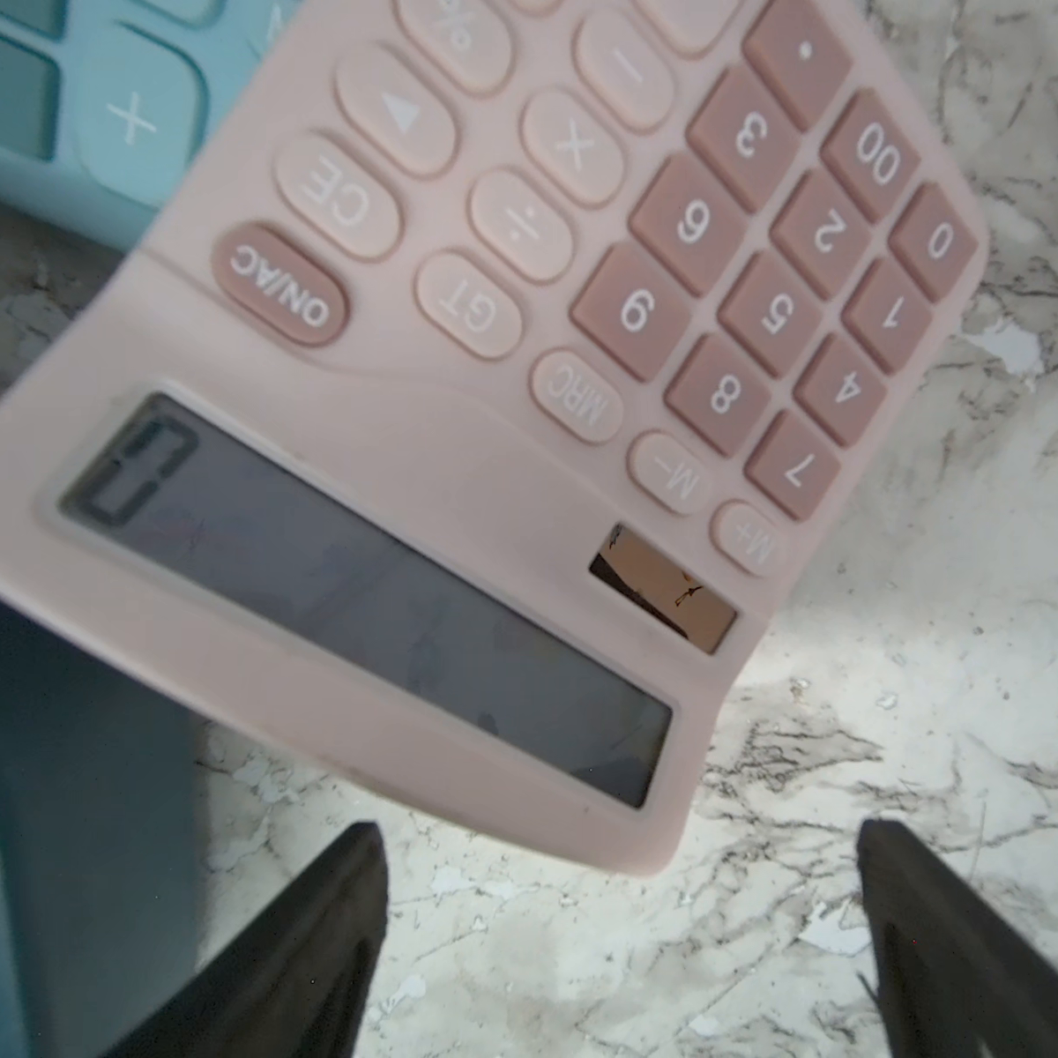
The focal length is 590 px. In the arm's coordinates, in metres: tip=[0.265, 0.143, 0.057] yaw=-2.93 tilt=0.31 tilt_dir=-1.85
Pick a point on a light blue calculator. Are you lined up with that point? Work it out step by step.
Light blue calculator: at (61, 104)
Spot straight below the gripper: (613, 863)
Offset right in the image: about -0.082 m
Offset up in the image: about 0.110 m
Image right, in the arm's axes = (cos(yaw), sin(yaw)) = (cos(-2.93), sin(-2.93)) = (-0.978, -0.210)
Image up, in the arm's axes = (-sin(yaw), cos(yaw)) = (0.210, -0.978)
Move = offset right * image right + offset up * image up = -0.082 * (-0.978, -0.210) + 0.110 * (0.210, -0.978) = (0.103, -0.090) m
Target = tip + move = (0.265, 0.143) + (0.103, -0.090) = (0.368, 0.053) m
Length of the move = sqrt(0.103^2 + (-0.090)^2) = 0.137 m
Lined up (within 0.02 m)? 0.137 >= 0.02, so no
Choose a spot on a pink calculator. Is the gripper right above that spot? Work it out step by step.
Pink calculator: at (431, 457)
Spot straight below the gripper: (613, 863)
Offset right in the image: about -0.025 m
Offset up in the image: about 0.061 m
Image right, in the arm's axes = (cos(yaw), sin(yaw)) = (cos(-2.93), sin(-2.93)) = (-0.978, -0.210)
Image up, in the arm's axes = (-sin(yaw), cos(yaw)) = (0.210, -0.978)
Move = offset right * image right + offset up * image up = -0.025 * (-0.978, -0.210) + 0.061 * (0.210, -0.978) = (0.037, -0.054) m
Target = tip + move = (0.265, 0.143) + (0.037, -0.054) = (0.302, 0.089) m
Length of the move = sqrt(0.037^2 + (-0.054)^2) = 0.065 m
Lined up (within 0.02 m)? 0.065 >= 0.02, so no
